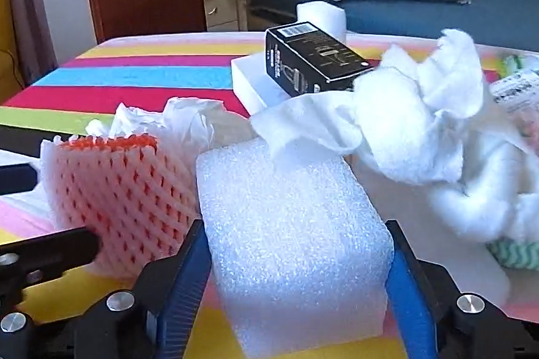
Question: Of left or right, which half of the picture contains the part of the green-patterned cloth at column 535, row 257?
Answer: Right.

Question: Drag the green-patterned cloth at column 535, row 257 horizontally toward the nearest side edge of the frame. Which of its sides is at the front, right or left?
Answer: Right.

